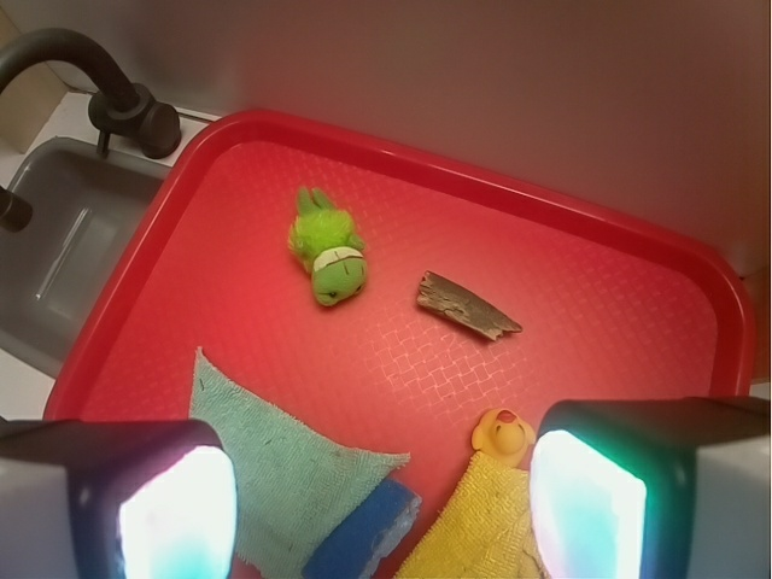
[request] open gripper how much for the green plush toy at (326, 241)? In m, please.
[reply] about 0.040 m
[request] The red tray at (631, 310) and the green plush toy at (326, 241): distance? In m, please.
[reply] about 0.199 m
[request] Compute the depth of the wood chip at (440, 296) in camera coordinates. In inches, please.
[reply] about 9.6 in
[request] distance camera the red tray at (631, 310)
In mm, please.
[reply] about 248 mm
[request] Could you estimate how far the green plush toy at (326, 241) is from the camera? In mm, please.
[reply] about 242 mm
